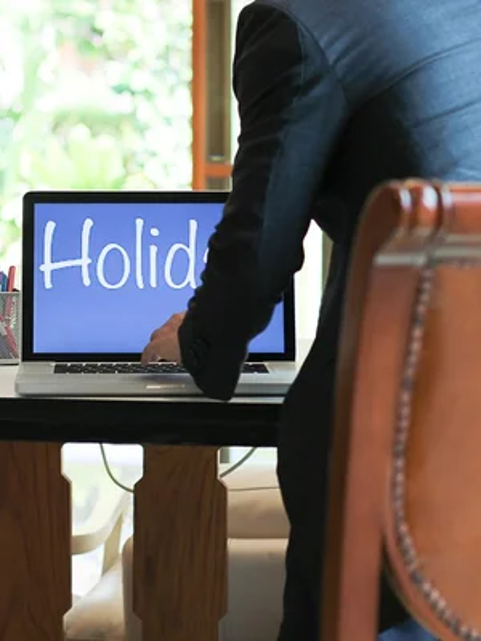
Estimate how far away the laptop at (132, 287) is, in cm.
342.7
